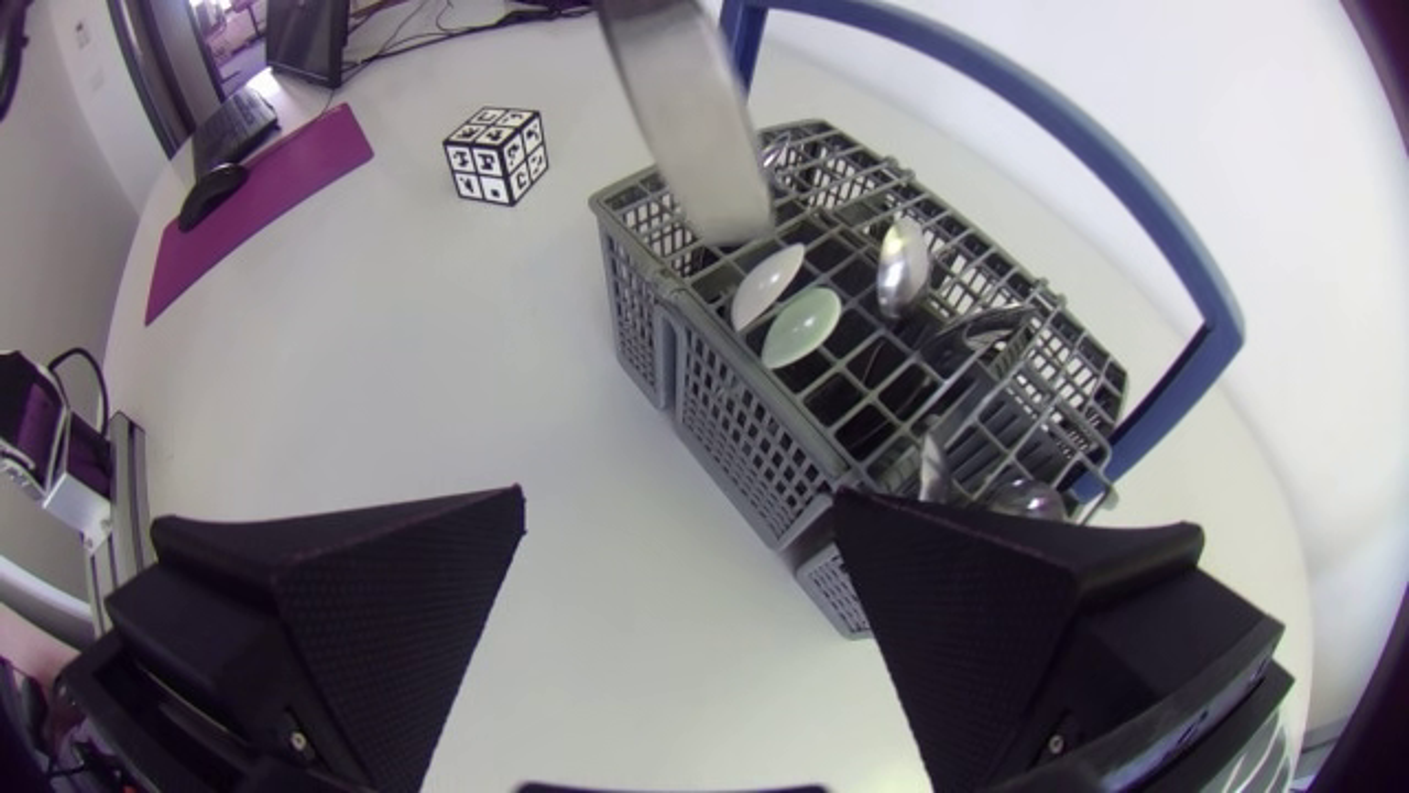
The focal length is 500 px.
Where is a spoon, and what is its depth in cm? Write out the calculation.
Pixel: (804, 322)
Endpoints: (764, 364), (834, 293)
Size in the image = √((834 − 764)² + (364 − 293)²) = 100 px
Real size ≈ 2.7 cm
Depth = focal length × real size ÷ size in the image = 500 × 2.7 ÷ 100 = 13.5 cm
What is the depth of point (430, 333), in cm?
30.7
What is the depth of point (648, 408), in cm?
28.2
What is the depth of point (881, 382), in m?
0.154
